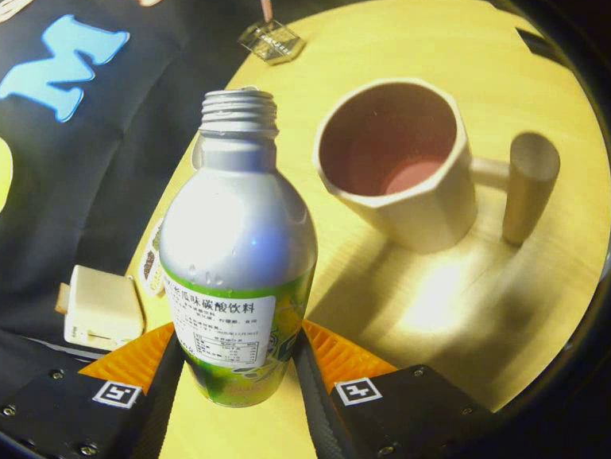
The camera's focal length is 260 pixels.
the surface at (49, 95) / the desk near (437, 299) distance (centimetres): 85.5
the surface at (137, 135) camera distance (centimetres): 52.9
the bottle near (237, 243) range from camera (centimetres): 7.4
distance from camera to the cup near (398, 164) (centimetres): 19.8
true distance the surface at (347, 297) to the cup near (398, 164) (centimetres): 13.2
